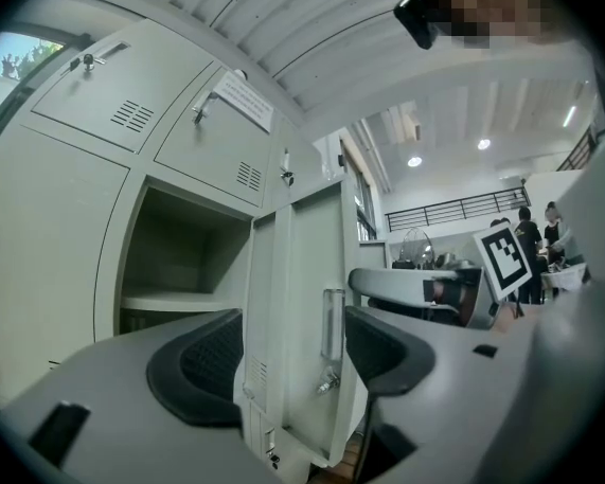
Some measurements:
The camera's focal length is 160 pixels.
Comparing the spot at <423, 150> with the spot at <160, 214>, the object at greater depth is the spot at <423, 150>.
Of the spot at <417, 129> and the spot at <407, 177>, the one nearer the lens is the spot at <417, 129>.
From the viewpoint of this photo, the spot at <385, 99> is 1.0 m away.
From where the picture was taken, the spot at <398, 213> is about 5.8 m away.
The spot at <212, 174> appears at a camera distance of 0.3 m.
